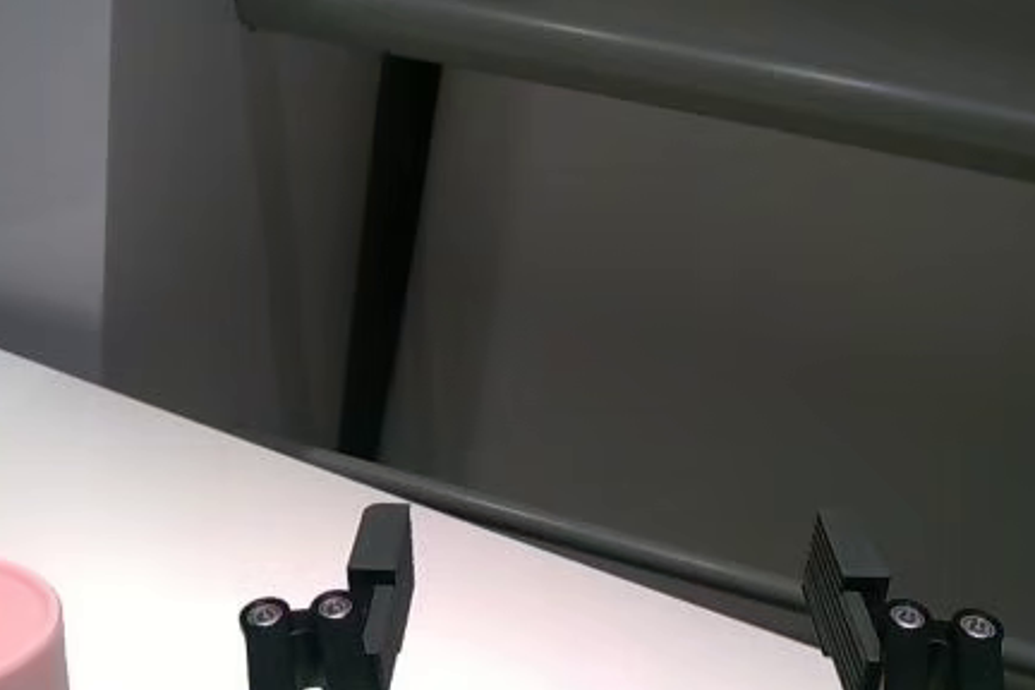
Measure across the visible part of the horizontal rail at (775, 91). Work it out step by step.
True size ≈ 3.9 cm
Edges: (769, 127), (781, 64)
Size in pixels = √((781 − 769)² + (127 − 64)²) = 64 px
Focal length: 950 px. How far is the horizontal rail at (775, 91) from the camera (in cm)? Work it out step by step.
Distance from the camera = focal length × true size / size in pixels = 950 × 3.9 / 64 = 57.9 cm
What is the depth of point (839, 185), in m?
0.800
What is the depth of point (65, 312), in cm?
60.8
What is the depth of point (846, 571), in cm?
16.4
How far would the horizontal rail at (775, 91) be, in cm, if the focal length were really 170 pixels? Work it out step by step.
Distance from the camera = focal length × true size / size in pixels = 170 × 3.9 / 64 = 10.4 cm
